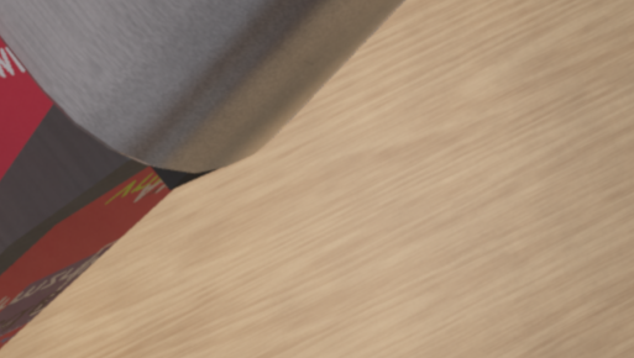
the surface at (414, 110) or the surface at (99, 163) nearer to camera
the surface at (99, 163)

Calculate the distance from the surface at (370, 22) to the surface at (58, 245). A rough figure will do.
approximately 6 inches

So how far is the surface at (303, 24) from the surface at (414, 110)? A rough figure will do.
approximately 18 inches

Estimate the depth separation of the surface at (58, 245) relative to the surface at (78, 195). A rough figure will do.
approximately 4 inches

